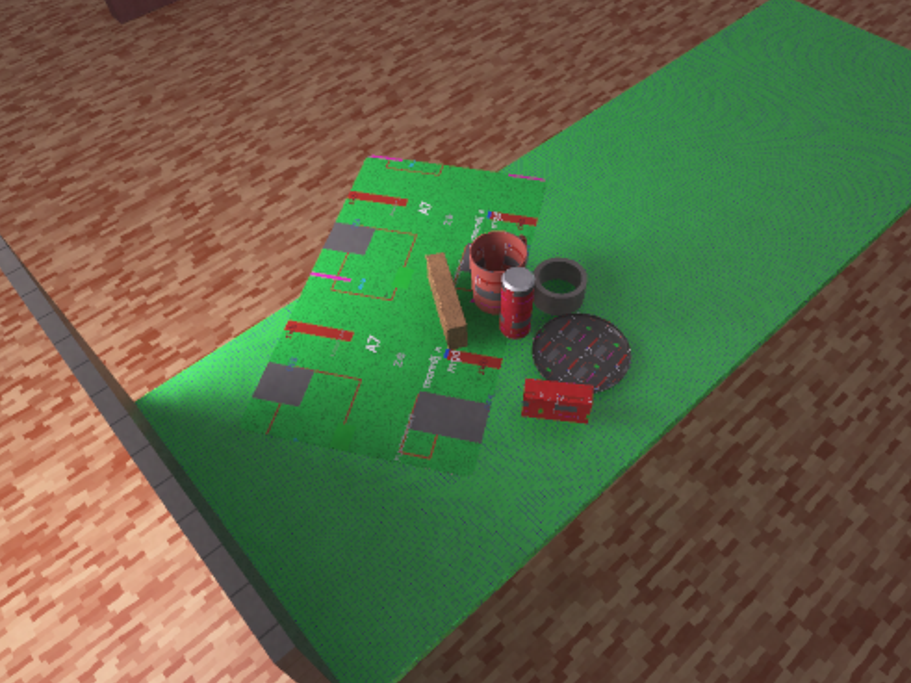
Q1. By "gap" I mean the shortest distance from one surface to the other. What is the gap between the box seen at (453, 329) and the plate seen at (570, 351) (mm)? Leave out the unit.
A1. 110

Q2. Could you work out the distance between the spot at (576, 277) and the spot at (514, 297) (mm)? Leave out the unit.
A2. 192

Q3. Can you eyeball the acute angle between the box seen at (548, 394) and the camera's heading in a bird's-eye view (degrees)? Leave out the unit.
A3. 79

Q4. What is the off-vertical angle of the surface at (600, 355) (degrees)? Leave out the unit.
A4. 90

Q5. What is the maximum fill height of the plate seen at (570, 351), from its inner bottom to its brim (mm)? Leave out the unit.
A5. 11

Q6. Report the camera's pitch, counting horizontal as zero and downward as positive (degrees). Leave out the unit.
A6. 53

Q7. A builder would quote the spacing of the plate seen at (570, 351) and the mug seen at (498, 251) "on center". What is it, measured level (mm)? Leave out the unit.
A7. 194

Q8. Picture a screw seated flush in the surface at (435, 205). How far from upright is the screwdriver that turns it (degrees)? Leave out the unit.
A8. 0

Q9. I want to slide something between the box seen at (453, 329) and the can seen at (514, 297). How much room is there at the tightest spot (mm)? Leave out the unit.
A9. 64

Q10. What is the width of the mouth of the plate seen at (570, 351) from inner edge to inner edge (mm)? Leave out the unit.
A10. 163

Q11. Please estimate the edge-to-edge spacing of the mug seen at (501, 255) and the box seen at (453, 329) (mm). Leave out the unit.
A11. 33

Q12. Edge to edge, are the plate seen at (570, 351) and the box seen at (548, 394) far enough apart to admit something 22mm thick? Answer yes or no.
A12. no

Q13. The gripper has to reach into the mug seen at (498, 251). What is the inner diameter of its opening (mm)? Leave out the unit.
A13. 93

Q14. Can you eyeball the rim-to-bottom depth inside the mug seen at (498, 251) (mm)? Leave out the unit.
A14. 109

